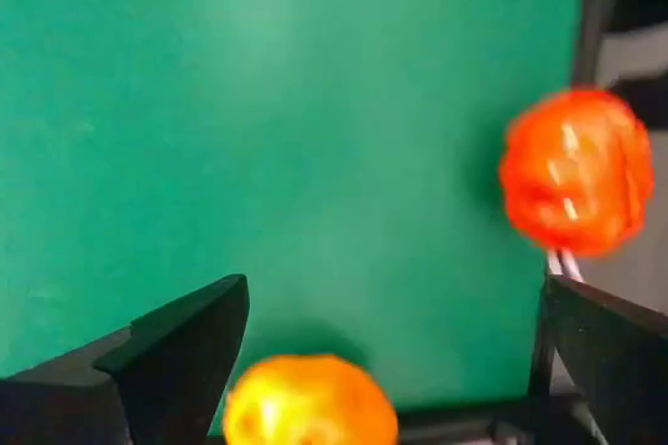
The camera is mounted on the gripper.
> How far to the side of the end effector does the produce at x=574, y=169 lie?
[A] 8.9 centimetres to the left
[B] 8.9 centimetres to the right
B
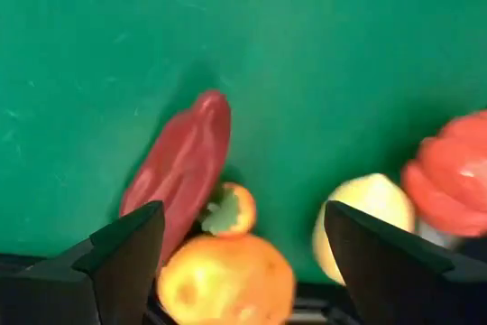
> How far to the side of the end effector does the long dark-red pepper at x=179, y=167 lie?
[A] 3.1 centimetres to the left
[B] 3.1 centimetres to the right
A
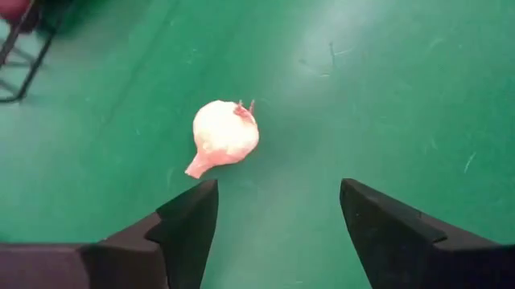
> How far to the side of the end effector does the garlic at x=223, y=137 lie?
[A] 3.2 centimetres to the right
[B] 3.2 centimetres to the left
B
